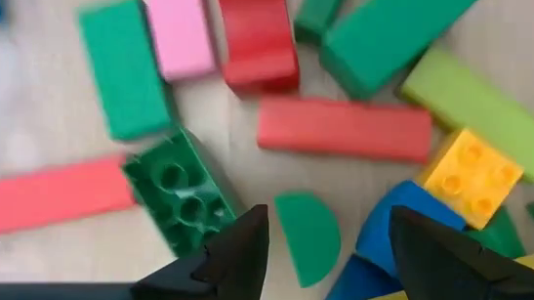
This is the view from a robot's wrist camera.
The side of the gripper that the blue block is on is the right.
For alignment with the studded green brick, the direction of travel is left.
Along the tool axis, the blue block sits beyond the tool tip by 0.018 m.
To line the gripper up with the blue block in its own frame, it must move 0.014 m down.
